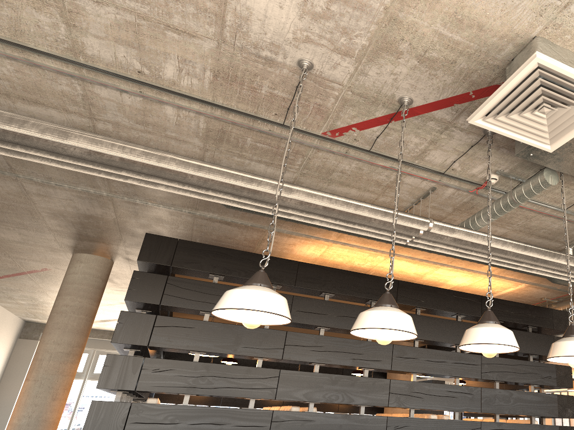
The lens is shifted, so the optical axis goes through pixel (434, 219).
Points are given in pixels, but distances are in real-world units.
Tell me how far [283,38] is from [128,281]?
6.94 metres

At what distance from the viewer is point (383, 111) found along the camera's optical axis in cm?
322

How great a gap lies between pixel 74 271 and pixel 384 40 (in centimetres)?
619

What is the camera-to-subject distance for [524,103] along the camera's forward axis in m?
2.47

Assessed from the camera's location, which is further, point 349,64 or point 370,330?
point 349,64

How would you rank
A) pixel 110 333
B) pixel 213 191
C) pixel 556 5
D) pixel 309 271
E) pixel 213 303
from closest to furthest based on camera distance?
pixel 556 5 → pixel 213 191 → pixel 213 303 → pixel 309 271 → pixel 110 333

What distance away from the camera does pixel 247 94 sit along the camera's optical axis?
3119 mm

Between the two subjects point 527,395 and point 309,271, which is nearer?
point 309,271

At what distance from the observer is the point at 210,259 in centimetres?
479

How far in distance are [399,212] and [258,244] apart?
2.67 meters

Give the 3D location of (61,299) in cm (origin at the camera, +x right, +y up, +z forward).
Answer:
(-496, -107, 620)

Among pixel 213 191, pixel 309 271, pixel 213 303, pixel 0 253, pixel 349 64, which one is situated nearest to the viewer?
pixel 349 64

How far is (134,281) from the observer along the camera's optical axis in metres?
4.41

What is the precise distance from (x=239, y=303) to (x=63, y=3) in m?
1.94

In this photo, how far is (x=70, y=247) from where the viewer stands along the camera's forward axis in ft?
20.5

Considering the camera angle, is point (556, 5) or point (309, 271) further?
point (309, 271)

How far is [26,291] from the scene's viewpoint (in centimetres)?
875

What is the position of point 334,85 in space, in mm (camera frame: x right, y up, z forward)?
(-648, 863, 2991)

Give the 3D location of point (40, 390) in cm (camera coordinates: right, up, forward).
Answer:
(-487, -211, 576)

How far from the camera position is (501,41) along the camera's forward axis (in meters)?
2.59

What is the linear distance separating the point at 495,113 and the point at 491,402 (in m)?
4.28

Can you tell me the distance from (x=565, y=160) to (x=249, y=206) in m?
2.56

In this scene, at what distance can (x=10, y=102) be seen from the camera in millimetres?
3310
